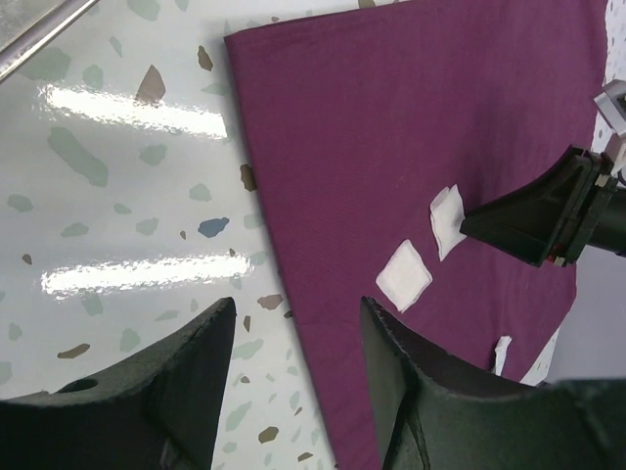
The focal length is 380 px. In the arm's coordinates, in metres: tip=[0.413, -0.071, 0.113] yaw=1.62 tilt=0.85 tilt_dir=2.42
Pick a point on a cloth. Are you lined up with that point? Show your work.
Cloth: pixel (375, 108)
Where the gripper would land if it went straight down: (197, 243)
Error right in the picture: about 0.140 m
Error up in the picture: about 0.081 m
Picture right, in the arm's axes = (cos(yaw), sin(yaw)) = (cos(1.62), sin(1.62)) = (-0.049, 0.999)
Picture up, in the arm's axes = (-sin(yaw), cos(yaw)) = (-0.999, -0.049)
Move = error right * picture right + error up * picture up = 0.140 * (-0.049, 0.999) + 0.081 * (-0.999, -0.049) = (-0.088, 0.136) m
Goal = tip + move = (0.413, -0.071) + (-0.088, 0.136) = (0.325, 0.065) m
Distance to move = sqrt((-0.088)^2 + 0.136^2) = 0.162 m
Lined up (within 0.02 m)? 0.162 >= 0.02, so no
